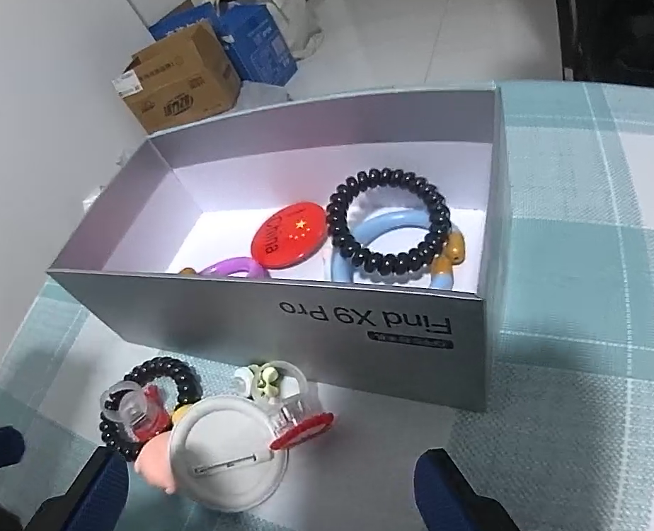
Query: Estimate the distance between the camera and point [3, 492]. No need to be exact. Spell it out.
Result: seven inches
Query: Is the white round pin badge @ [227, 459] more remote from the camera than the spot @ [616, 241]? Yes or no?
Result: no
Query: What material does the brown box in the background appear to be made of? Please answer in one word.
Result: Cardboard
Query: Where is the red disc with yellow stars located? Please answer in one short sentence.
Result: The red disc is inside the open box bearing printed text.
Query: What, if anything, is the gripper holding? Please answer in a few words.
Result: Nothing at all
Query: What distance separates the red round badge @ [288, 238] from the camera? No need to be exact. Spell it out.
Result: eight inches
